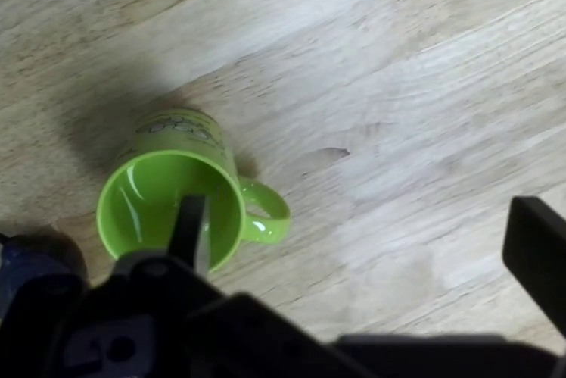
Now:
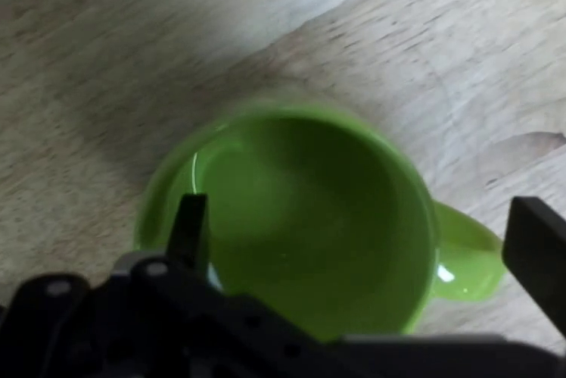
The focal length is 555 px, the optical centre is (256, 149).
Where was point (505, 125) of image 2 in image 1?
[314, 142]
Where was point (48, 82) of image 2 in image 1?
[37, 101]
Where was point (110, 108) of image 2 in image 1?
[77, 119]
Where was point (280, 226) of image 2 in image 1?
[178, 195]
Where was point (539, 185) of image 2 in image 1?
[332, 178]
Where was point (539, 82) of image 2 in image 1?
[334, 120]
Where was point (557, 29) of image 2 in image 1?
[345, 90]
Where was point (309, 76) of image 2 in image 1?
[200, 107]
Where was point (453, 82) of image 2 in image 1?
[285, 116]
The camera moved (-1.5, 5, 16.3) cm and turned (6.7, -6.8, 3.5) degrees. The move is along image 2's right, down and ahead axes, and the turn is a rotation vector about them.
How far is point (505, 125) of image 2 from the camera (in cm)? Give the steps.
Same point in image 1: (314, 142)
Lens distortion: small
Corrected for the turn = (314, 142) rotated by (-6.7, 6.8, -3.5) degrees = (384, 202)
Disparity in x = 384 - 505 = -121 px
Pixels from centre = 384 - 256 = 128 px
Depth = (focal length * move right - pixels from centre * move ahead) / disparity = (555 * (-1.5) - 128 * 16.3) / (-121) = (-832.5 - 2086.4) / (-121) = -2918.9 / (-121) = 24.1 cm
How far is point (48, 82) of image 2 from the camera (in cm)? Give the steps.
Same point in image 1: (37, 101)
Lens distortion: small
Corrected for the turn = (37, 101) rotated by (-6.7, 6.8, -3.5) degrees = (110, 178)
Disparity in y = 178 - 82 = 96 px
Pixels from centre = 178 - 149 = 29 px
Depth = (focal length * move down - pixels from centre * move ahead) / disparity = (555 * 5 - 29 * 16.3) / 96 = (2775 - 472.7) / 96 = 2302.3 / 96 = 24.0 cm
